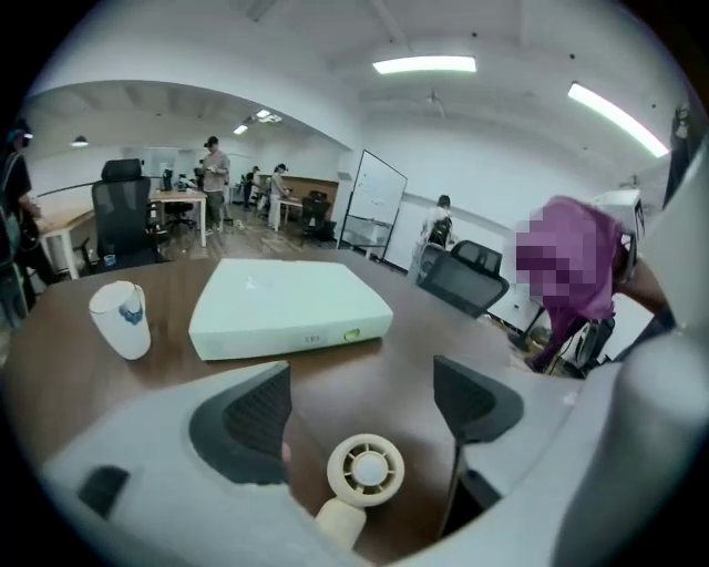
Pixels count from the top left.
Estimate the distance from the camera to point column 273, row 234. I need it in m. A rough figure will do. It's roughly 3.3 metres from the lens.
How far is point column 267, row 144 from me, looking through this camera in m? A rough figure will do. 4.1 metres, roughly.
Which is nearer in depth, the pale green flat box at column 289, row 308 or point column 278, row 424? That would be point column 278, row 424.
what depth is point column 373, row 126 at
I need it in m. A rough figure will do. About 2.8 metres from the camera.
dist the pale green flat box at column 289, row 308 to point column 373, row 126 in m? A rough figure will do. About 4.2 metres apart.
Compute the depth of point column 320, row 280 in camera coordinates. I need it in m. A rough figure will do. Point column 320, row 280 sits about 0.4 metres away.
Which is further into the scene, point column 336, row 150 or point column 393, row 433? Point column 336, row 150, by depth.
I'd like to know the distance between point column 336, row 150 and point column 278, row 424. I need it in m. A rough figure will do. Close to 4.5 metres.
